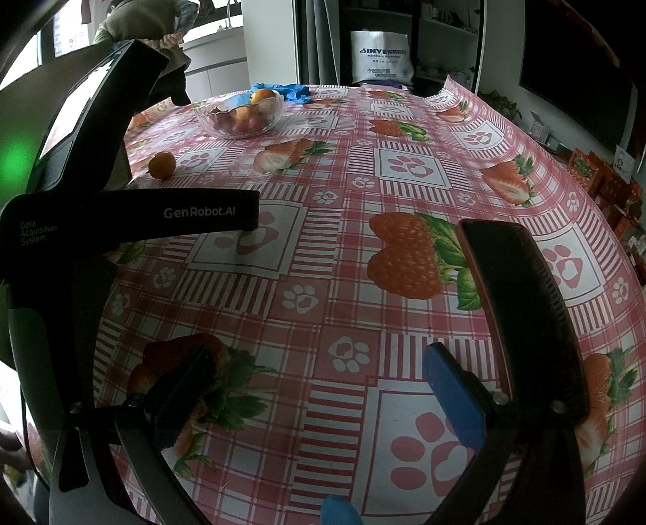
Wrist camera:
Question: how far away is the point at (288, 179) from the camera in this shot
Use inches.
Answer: 8 inches

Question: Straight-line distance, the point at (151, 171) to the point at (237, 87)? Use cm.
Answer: 131 centimeters

